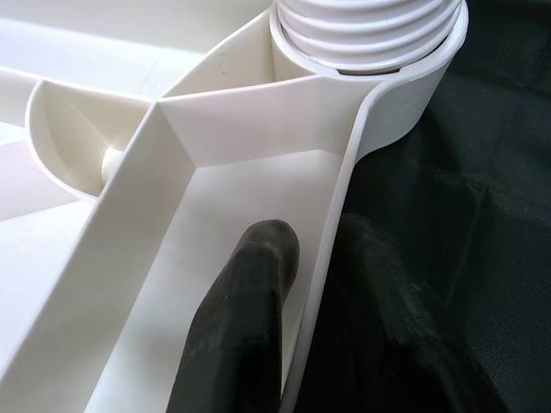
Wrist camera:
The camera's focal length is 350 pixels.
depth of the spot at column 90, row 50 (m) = 0.174
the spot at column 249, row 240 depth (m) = 0.084
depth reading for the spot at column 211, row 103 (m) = 0.109
